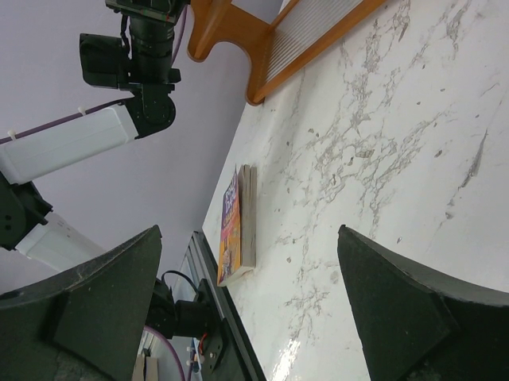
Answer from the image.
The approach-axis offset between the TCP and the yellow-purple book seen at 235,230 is twenty-two centimetres.
